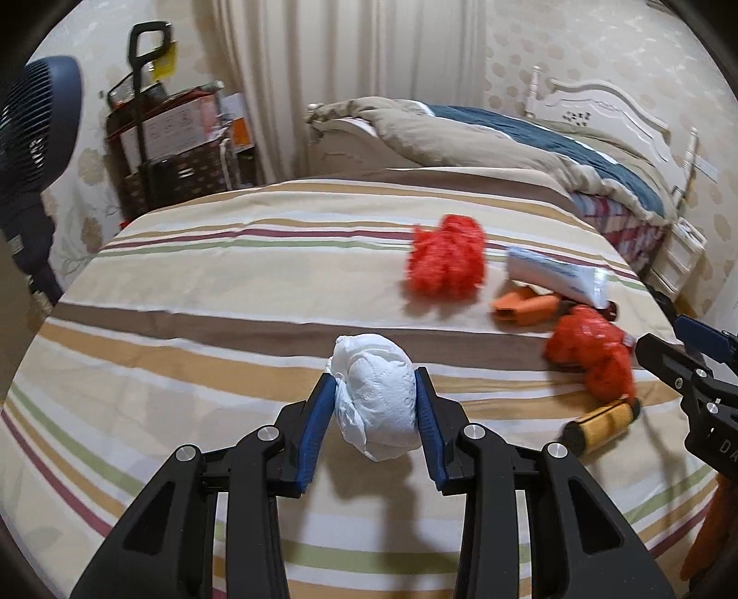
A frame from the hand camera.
Comparing the striped table cloth at (207, 286) with the white crumpled paper wad at (376, 396), the object at greater depth is the striped table cloth.
The white tube at (553, 276) has a depth from the camera of eighteen centimetres.
Depth comparison of the spot at (287, 292) and the spot at (519, 166): the farther is the spot at (519, 166).
The z-distance from the camera to the spot at (517, 417) is fourteen centimetres.
Comparing the spot at (373, 307) with the spot at (495, 92), the nearer to the camera is the spot at (373, 307).
